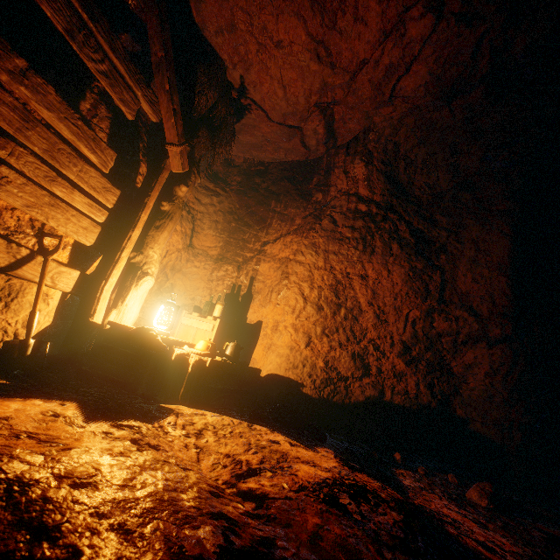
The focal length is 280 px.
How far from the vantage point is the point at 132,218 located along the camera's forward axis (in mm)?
3330

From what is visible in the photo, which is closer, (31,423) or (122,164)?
(31,423)

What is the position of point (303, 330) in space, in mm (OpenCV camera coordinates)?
(357, 774, 4309)

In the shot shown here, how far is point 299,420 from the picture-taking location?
3.09m

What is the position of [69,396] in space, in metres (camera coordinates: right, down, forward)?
(-1.32, 0.73, 1.76)

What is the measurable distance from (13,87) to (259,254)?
366 cm

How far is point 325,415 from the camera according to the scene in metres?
3.77

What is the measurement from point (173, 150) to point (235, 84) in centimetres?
174

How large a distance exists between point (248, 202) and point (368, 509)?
17.2 feet

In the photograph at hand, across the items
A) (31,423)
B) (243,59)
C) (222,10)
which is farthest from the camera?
(243,59)

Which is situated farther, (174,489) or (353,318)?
(353,318)

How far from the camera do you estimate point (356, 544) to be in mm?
1127

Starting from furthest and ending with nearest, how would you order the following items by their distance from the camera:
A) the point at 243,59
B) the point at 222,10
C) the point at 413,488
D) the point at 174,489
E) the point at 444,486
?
the point at 243,59, the point at 222,10, the point at 444,486, the point at 413,488, the point at 174,489

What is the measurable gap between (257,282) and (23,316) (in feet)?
10.6

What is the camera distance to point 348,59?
3.57m

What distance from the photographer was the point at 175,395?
2910 mm

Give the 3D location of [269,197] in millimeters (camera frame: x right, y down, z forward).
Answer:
(-221, -1669, 5652)

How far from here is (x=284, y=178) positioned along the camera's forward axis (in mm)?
5641

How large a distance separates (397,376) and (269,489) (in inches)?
128

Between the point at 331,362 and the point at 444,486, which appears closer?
the point at 444,486

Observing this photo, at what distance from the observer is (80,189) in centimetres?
303

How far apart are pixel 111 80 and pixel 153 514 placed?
369cm

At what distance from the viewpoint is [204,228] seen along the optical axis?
544cm
